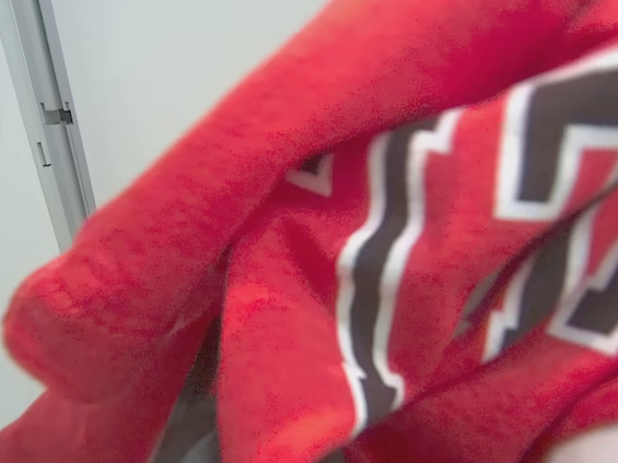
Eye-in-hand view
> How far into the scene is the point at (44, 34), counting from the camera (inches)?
29.9in.
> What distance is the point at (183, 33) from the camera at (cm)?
68.3cm.
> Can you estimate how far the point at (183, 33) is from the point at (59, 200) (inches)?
11.9in.
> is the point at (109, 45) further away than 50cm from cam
Yes.
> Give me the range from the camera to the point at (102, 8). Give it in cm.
71.2cm.
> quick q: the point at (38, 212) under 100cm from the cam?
Yes.
